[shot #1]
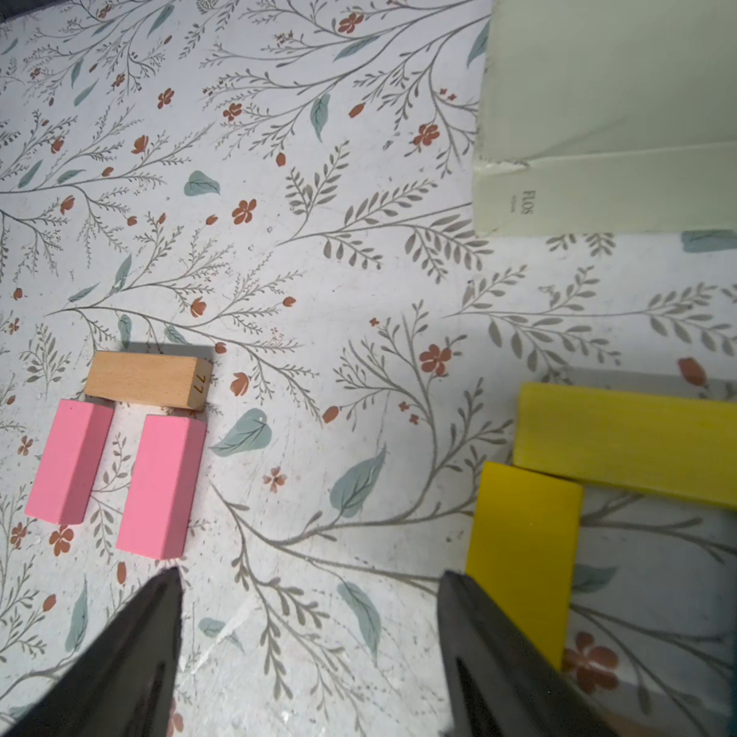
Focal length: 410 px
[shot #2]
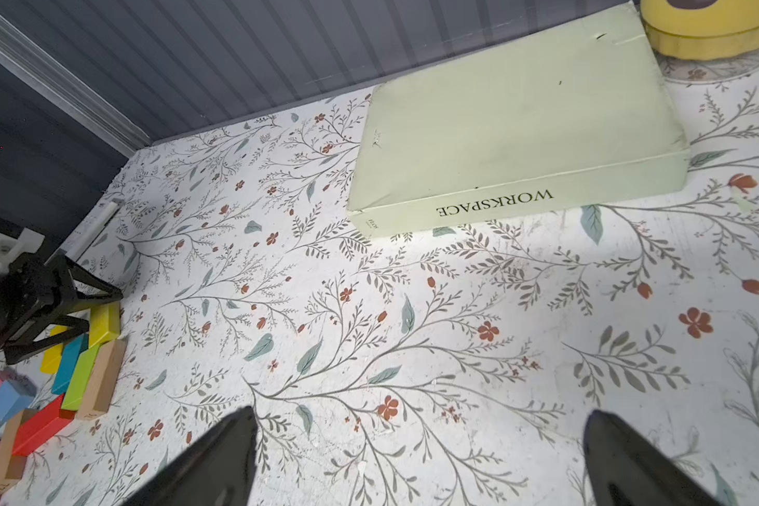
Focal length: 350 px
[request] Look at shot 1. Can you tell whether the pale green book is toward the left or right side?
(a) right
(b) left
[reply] a
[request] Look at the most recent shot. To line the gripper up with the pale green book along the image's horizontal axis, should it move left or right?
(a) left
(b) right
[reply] b
